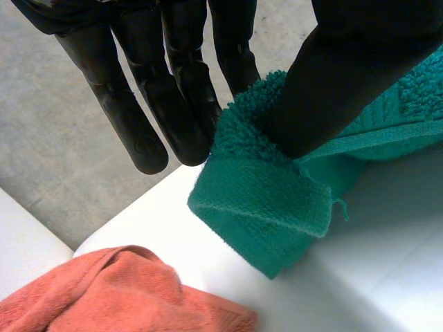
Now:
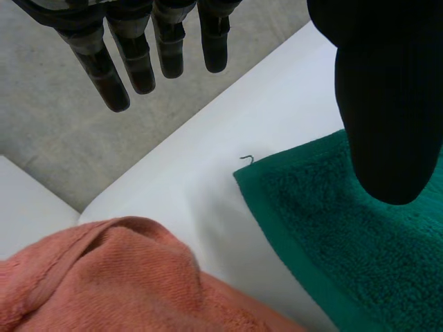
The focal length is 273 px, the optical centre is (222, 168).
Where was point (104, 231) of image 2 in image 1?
[116, 253]
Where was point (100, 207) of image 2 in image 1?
[94, 244]
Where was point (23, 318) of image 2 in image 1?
[67, 306]
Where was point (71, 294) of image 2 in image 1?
[99, 290]
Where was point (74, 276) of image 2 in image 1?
[100, 280]
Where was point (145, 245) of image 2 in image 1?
[145, 263]
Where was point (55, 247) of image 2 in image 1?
[83, 263]
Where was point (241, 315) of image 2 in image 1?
[207, 307]
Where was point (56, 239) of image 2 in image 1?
[82, 259]
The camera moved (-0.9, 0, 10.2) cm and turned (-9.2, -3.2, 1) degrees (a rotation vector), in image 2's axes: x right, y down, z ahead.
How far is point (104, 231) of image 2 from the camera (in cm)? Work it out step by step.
Same point in image 1: (116, 253)
Lens distortion: small
With the camera's turn undone = (116, 253) rotated by (9.2, 3.2, -1) degrees = (138, 207)
Disparity in x = 138 − 104 = 34 px
Pixels from centre = 138 − 222 = -84 px
Depth = (focal length × move right − pixels from centre × move ahead) ÷ disparity = (273 × (-0.9) − (-84) × 10.2) ÷ 34 = (-245.7 − (-856.8)) ÷ 34 = 611.1 ÷ 34 = 18.0 cm
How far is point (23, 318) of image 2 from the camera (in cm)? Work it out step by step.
Same point in image 1: (67, 306)
Lens distortion: small
With the camera's turn undone = (67, 306) rotated by (9.2, 3.2, -1) degrees = (97, 254)
Disparity in x = 97 − 23 = 74 px
Pixels from centre = 97 − 222 = -125 px
Depth = (focal length × move right − pixels from centre × move ahead) ÷ disparity = (273 × (-0.9) − (-125) × 10.2) ÷ 74 = (-245.7 − (-1275)) ÷ 74 = 1029.3 ÷ 74 = 13.9 cm
